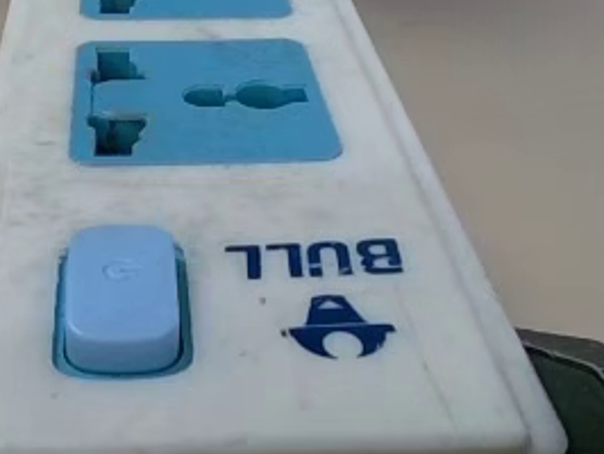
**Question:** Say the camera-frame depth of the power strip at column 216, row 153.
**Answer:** 10.5 centimeters

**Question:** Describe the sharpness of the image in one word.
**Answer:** Soft

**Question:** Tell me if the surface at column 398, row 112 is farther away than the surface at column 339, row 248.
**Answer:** Yes

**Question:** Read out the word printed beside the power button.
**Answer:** BULL

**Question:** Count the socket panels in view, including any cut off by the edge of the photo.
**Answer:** There are two socket panels in view.

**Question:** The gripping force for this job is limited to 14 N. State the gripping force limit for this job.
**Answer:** The gripping force limit is 14 N.

